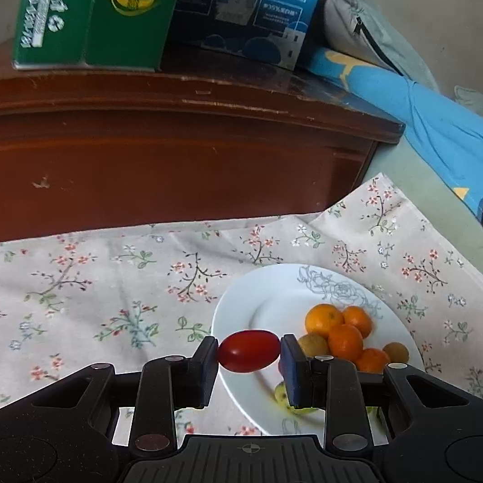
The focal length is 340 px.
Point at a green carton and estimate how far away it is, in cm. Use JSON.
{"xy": [93, 9], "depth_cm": 16.2}
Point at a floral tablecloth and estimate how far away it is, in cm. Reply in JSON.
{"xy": [69, 293], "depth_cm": 25.7}
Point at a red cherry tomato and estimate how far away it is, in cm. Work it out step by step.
Location: (248, 351)
Edge pixels: (248, 330), (248, 372)
Apparent size = 372 - 330 = 42 px
Real size: about 1.9 cm
Distance = focal length * real size / apparent size = 340 * 1.9 / 42 = 15.4 cm
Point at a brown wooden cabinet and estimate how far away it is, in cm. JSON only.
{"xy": [160, 167], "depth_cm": 29.2}
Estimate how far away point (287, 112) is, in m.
0.29
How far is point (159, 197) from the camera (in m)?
0.32
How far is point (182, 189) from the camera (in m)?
0.32
